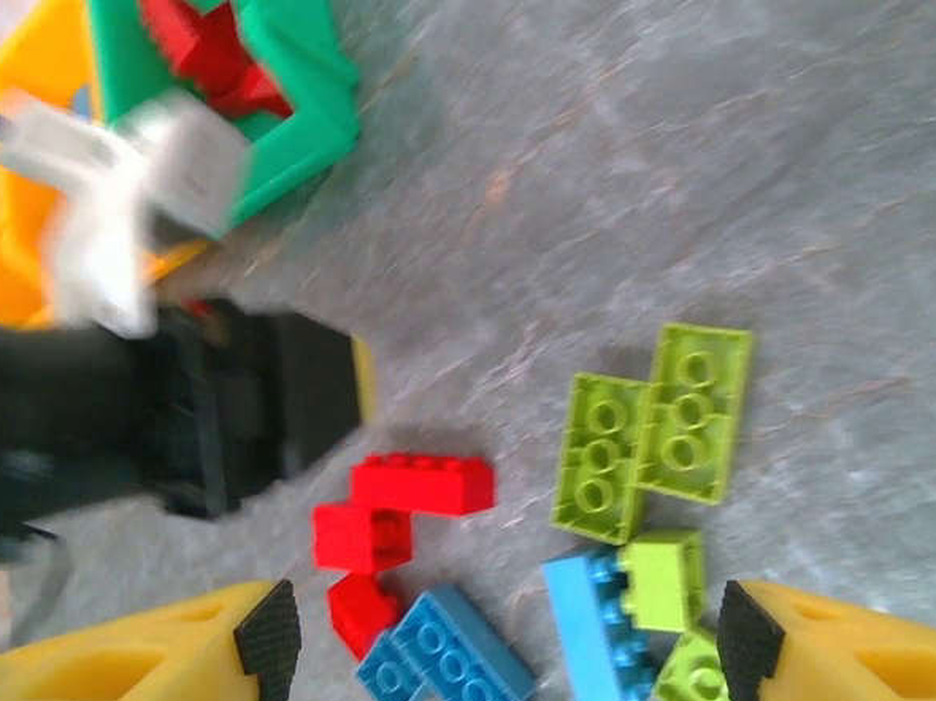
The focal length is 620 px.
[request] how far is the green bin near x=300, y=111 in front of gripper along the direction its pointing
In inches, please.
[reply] Close to 10.3in.
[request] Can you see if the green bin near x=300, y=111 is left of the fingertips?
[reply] yes
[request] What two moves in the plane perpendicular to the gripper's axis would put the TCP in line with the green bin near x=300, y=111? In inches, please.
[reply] It's 4.0in to the left and 2.2in up in the gripper's frame.
